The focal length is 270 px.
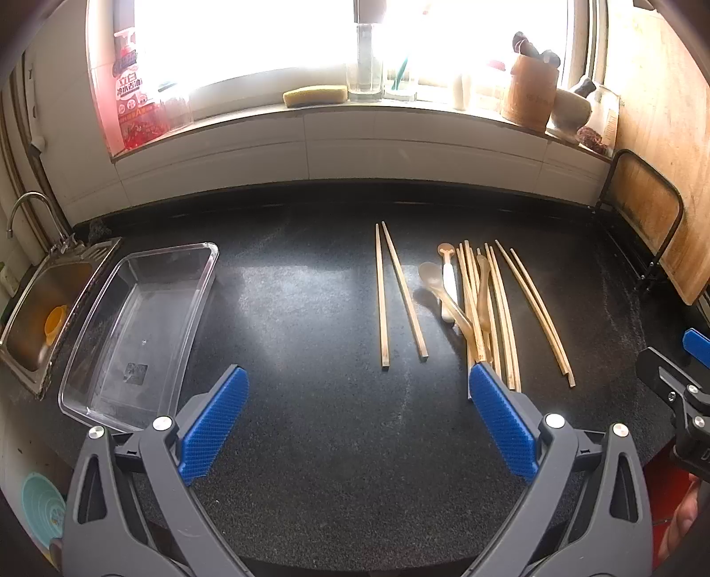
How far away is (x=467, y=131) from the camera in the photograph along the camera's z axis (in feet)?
1.25

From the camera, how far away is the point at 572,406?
214mm

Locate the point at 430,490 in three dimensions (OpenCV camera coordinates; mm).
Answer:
(65, 174, 180)

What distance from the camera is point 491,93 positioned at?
0.37 metres

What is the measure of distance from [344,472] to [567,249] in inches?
20.43

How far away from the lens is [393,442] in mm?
213

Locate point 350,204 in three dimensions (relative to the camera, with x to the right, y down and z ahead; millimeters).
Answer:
(-8, -150, 472)

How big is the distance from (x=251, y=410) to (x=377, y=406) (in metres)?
0.12

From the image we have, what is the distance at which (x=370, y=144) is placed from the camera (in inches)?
16.23

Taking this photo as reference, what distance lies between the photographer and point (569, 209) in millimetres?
455

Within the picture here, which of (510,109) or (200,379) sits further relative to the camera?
(510,109)

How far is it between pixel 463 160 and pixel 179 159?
1.756 ft

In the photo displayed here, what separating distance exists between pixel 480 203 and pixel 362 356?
38.5 cm

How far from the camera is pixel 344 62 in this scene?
355mm

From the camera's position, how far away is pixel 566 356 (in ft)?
0.84

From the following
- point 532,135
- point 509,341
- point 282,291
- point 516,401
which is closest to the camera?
point 516,401

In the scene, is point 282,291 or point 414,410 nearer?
point 414,410
